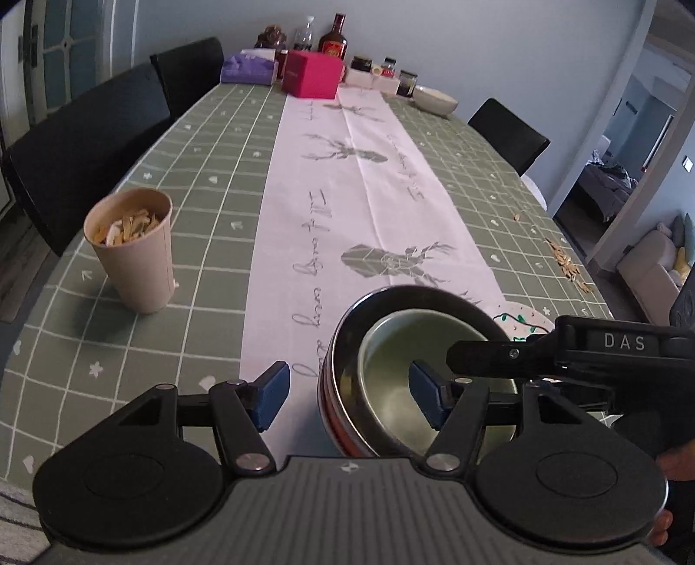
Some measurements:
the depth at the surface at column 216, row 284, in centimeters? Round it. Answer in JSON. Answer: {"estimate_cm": 28}
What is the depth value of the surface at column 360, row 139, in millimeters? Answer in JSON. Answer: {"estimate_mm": 582}
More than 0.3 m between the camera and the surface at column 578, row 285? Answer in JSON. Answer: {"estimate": true}
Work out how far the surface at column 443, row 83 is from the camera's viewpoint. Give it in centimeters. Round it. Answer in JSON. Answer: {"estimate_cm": 101}
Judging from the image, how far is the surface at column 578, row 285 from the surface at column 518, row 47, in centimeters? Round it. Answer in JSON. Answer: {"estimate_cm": 107}
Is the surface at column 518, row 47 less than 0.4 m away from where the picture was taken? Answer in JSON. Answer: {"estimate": false}
